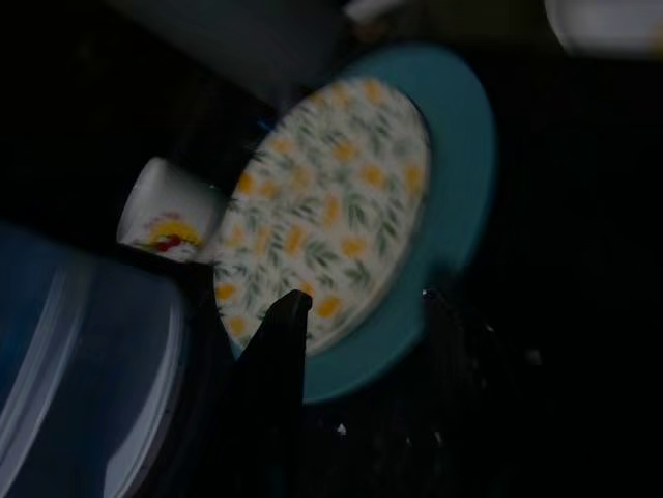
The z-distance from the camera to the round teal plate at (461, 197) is 6.8 inches.
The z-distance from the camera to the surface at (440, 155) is 7.8 inches.
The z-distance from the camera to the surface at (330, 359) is 8.0 inches.
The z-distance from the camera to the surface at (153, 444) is 12.8 inches.
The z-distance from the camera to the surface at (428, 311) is 4.1 inches.
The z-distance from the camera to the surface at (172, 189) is 13.4 inches.
